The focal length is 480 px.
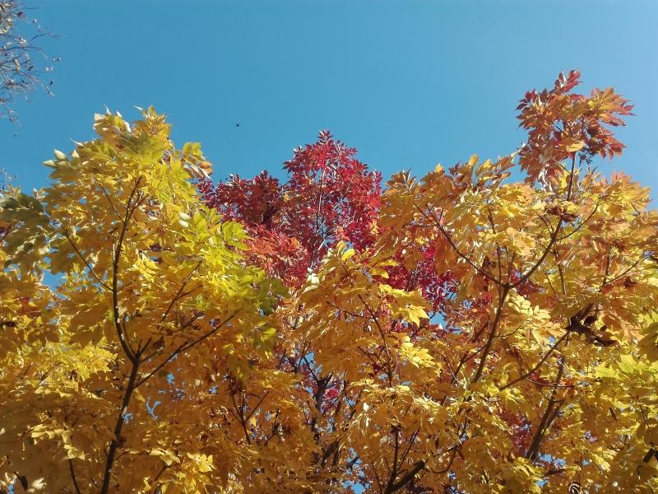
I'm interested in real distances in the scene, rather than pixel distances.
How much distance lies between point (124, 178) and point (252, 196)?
5.32 m

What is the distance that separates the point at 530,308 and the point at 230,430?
2.51 m

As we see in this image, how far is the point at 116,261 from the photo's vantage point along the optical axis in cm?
279

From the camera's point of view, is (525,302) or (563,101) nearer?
(525,302)

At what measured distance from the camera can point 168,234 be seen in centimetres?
306

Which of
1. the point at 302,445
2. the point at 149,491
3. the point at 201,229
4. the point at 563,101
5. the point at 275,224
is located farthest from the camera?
the point at 275,224

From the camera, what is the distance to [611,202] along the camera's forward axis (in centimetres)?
383

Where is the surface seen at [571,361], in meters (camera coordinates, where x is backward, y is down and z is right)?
(-4.20, 0.99, 2.10)

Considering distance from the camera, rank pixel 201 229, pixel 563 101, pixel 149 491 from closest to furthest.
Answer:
pixel 201 229 < pixel 149 491 < pixel 563 101

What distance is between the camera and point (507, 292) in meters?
3.63

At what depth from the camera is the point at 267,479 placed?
3.47m

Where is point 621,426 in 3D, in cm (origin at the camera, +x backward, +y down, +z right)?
(-357, 133, 216)

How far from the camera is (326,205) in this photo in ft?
25.4

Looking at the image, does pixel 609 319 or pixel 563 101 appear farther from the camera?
pixel 563 101

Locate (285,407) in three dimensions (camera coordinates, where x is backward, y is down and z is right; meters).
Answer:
(-3.63, 1.20, -0.32)

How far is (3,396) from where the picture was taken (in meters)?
3.30

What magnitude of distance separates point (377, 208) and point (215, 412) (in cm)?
478

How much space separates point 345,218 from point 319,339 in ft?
14.1

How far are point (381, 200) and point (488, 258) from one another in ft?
3.33

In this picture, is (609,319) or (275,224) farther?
(275,224)

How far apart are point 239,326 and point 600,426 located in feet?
9.27

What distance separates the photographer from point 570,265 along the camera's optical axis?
416 centimetres

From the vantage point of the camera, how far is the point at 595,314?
3.49 m
